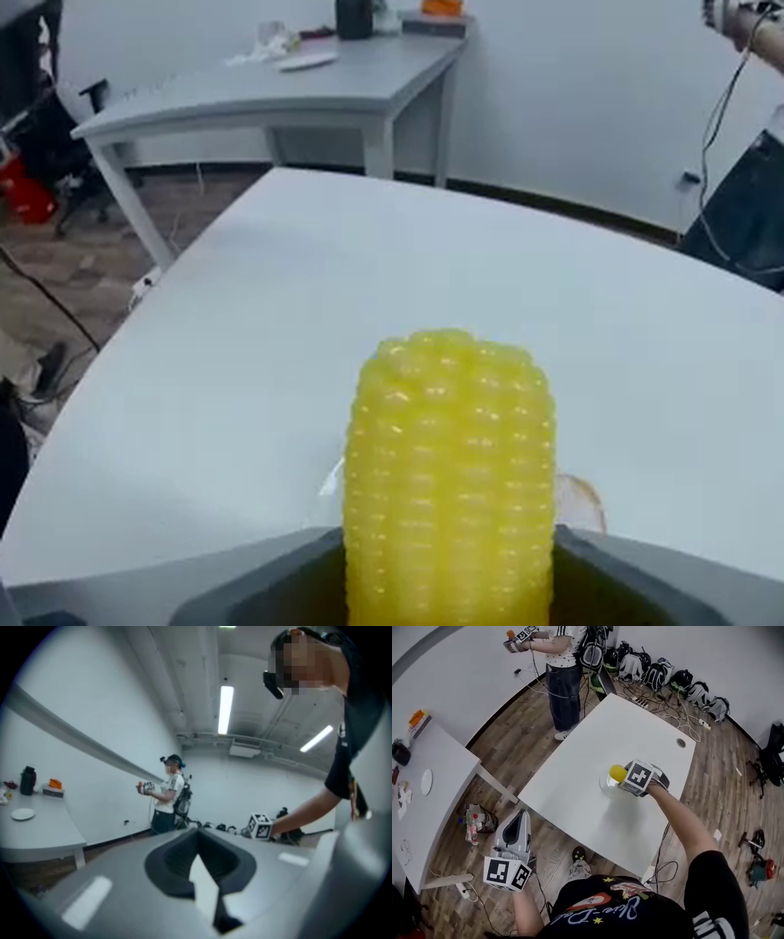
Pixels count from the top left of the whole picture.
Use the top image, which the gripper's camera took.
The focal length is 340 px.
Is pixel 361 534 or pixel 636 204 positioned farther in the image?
pixel 636 204

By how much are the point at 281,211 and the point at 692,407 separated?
43.7 centimetres

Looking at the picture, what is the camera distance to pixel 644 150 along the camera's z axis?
4.074ft

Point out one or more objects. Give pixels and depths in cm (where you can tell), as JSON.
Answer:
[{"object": "corn cob", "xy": [444, 530], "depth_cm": 6.0}, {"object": "plate", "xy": [581, 507]}]

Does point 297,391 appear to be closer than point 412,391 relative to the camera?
No

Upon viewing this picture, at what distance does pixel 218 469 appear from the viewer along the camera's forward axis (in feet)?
0.668

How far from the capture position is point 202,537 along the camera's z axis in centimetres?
17.6

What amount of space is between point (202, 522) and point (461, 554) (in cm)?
20.0

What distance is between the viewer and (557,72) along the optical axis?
1.186 metres

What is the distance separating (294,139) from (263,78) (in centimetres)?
103.4

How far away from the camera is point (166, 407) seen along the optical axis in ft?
0.768

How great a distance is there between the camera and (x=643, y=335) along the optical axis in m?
0.242

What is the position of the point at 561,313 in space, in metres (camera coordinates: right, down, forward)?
(0.141, -0.002, 0.263)

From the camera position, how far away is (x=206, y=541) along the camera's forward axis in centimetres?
17.4

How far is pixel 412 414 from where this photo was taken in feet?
0.220

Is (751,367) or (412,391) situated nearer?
(412,391)

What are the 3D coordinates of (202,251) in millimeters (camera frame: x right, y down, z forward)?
(-198, -66, 344)

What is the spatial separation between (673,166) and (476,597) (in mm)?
1885
